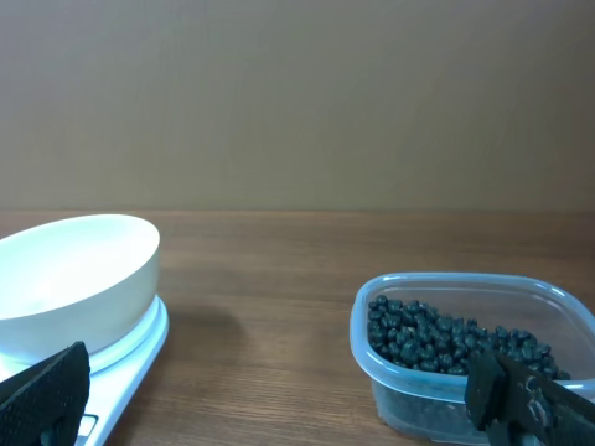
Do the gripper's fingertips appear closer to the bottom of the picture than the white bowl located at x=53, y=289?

Yes.

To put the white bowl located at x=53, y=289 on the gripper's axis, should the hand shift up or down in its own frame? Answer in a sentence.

Move down.

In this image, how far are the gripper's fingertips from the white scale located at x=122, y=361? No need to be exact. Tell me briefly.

About 277 mm.

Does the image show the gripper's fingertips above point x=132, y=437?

Yes.

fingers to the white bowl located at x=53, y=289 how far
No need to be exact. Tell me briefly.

Approximately 372 mm.

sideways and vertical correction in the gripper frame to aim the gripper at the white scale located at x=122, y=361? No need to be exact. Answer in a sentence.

You'd move 134 mm left and 167 mm down.

